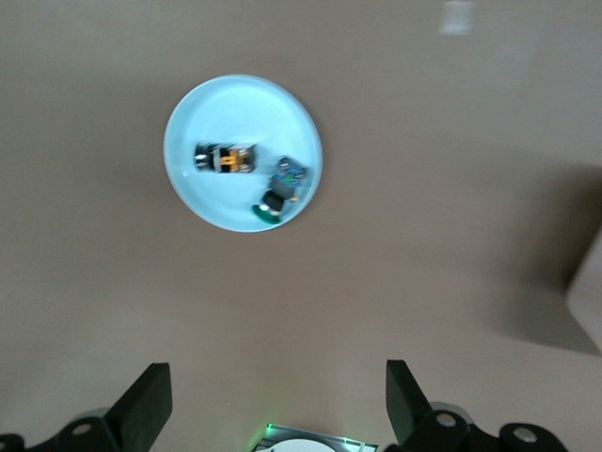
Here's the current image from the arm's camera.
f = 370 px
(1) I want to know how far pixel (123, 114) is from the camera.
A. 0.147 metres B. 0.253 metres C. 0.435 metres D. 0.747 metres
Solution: C. 0.435 metres
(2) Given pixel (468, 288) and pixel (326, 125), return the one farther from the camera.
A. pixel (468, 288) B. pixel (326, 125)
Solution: A. pixel (468, 288)
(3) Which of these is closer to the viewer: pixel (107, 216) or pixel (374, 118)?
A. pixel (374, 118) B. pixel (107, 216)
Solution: A. pixel (374, 118)
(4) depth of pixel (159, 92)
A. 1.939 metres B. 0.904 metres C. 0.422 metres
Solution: C. 0.422 metres
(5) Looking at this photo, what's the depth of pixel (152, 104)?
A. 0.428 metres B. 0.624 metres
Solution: A. 0.428 metres
